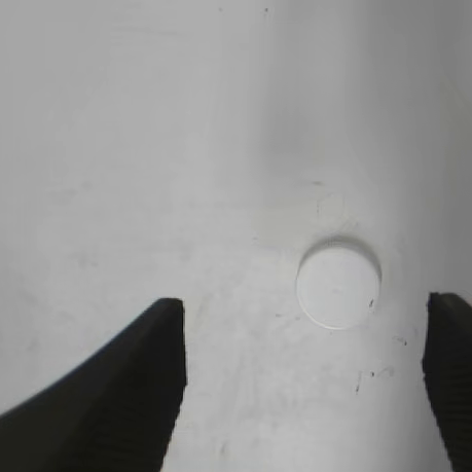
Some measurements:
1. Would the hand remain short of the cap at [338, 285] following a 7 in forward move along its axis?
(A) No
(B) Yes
(A)
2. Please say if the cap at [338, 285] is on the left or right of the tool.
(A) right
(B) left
(A)
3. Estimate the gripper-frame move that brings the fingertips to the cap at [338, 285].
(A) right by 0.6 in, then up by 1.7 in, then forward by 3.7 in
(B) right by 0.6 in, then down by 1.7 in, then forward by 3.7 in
(B)
